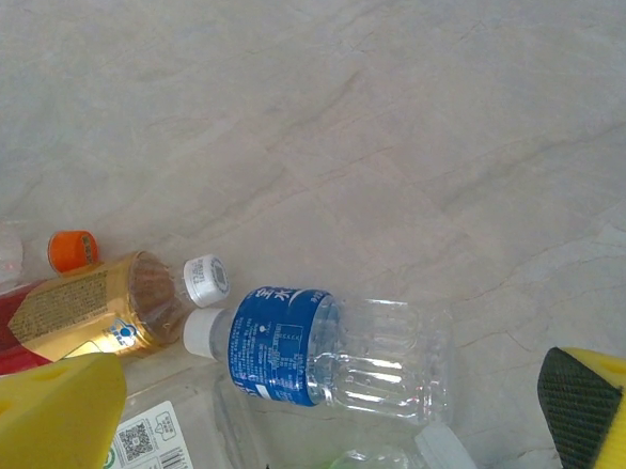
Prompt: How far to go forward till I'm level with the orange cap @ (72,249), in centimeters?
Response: Approx. 18.4 cm

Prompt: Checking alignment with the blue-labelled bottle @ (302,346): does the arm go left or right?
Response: Left

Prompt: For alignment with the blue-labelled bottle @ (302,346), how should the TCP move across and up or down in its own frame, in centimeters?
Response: Left: 1.3 cm and down: 8.4 cm

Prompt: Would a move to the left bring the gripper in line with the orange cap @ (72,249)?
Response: Yes

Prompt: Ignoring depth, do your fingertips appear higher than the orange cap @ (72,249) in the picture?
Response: No

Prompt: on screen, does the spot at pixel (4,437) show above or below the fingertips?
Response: Below

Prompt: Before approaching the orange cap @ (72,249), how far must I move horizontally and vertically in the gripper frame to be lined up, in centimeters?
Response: Left: 18.1 cm and down: 8.0 cm

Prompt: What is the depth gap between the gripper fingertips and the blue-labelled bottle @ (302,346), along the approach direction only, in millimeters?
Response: Approx. 96 mm

